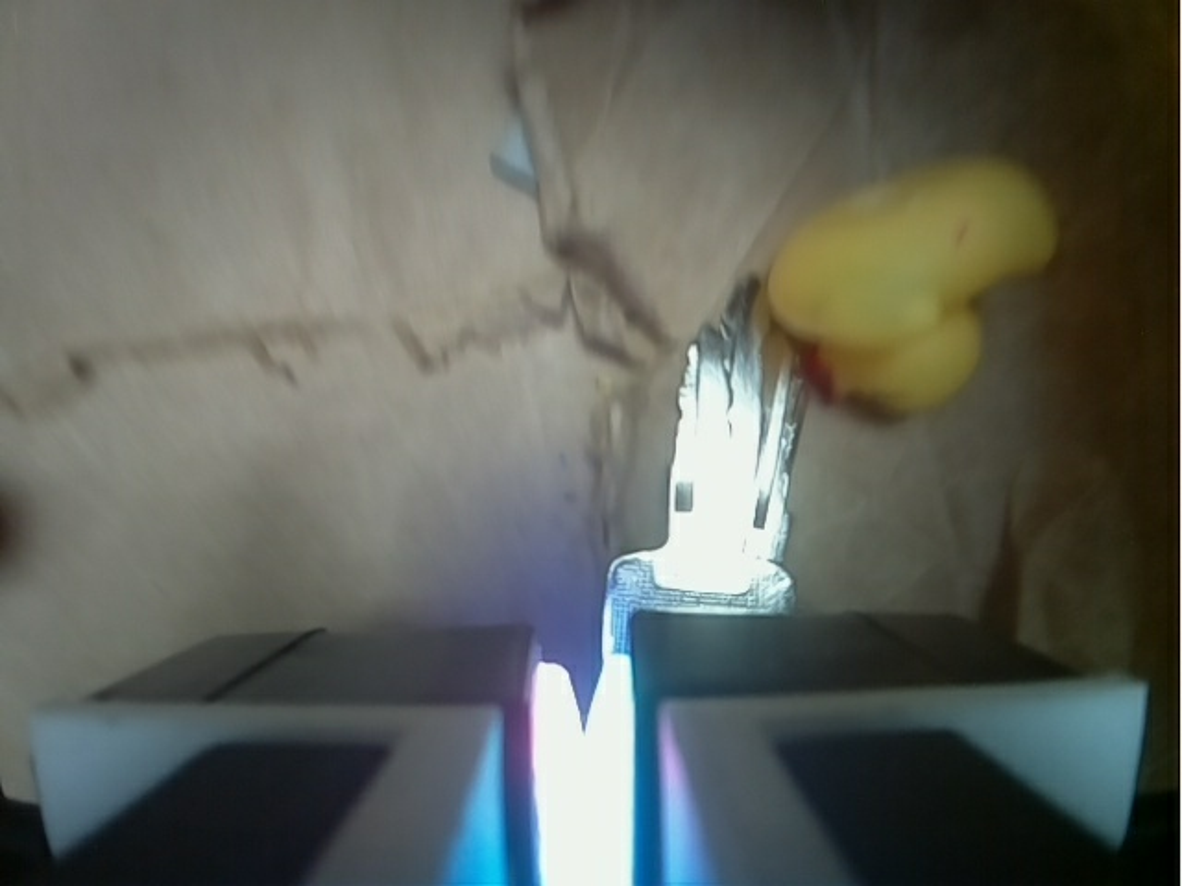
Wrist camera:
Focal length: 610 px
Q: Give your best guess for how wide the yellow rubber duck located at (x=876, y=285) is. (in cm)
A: 3.3 cm
